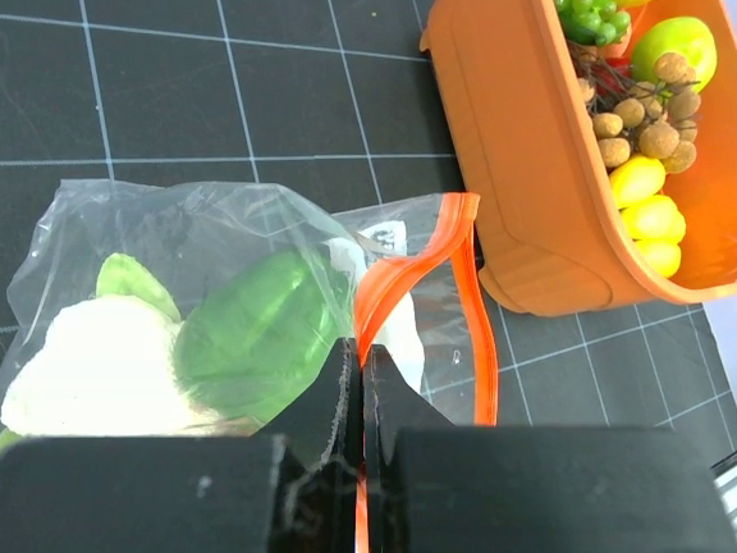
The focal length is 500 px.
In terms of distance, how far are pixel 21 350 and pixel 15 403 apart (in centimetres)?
3.4

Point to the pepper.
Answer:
(250,334)

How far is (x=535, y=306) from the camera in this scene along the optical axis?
44.7 cm

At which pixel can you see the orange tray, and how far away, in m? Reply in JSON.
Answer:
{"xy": [499, 149], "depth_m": 0.422}

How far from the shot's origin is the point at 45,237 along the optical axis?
1.056 feet

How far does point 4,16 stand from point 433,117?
0.353m

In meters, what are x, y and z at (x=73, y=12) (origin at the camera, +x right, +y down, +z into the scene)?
(-0.214, -0.192, 0.369)

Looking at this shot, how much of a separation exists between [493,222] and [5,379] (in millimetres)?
373

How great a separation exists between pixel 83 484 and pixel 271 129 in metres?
0.415

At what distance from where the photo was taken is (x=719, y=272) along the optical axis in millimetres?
485

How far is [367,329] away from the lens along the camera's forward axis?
13.6 centimetres

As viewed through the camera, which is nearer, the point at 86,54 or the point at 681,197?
the point at 86,54

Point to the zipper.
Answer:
[470, 301]

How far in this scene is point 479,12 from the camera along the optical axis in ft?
1.396

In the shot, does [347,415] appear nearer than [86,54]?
Yes

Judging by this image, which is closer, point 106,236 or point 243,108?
point 106,236

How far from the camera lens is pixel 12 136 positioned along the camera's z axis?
0.328m

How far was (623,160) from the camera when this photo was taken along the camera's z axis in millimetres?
397

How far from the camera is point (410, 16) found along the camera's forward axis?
1.740 ft

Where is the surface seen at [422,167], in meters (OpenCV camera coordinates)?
(0.052, -0.105, 0.485)
